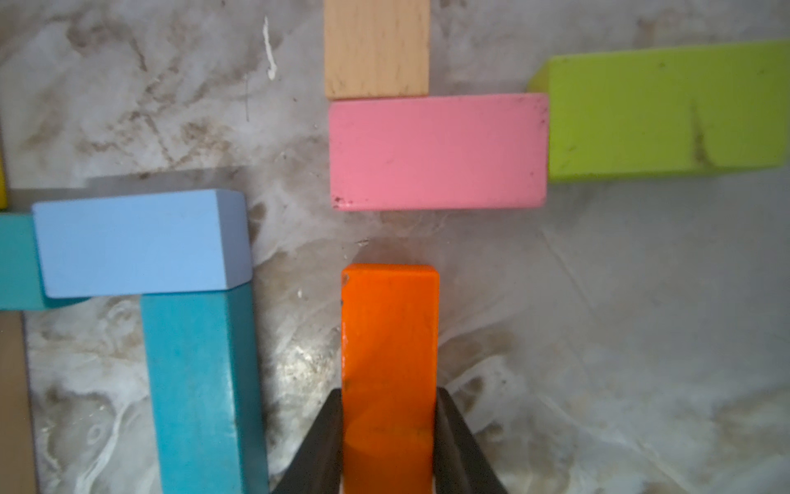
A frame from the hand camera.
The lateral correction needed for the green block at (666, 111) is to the right.
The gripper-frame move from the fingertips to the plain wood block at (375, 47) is 0.5 cm left, 9.9 cm up and 2.8 cm forward.
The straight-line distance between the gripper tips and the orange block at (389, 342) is 2.8 cm.
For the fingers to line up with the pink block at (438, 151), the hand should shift 1.3 cm right.
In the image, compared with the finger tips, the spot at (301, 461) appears lower.
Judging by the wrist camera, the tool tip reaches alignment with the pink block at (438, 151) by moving up.
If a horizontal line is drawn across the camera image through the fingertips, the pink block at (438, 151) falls above it.
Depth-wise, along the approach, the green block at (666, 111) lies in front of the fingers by 1.8 cm.
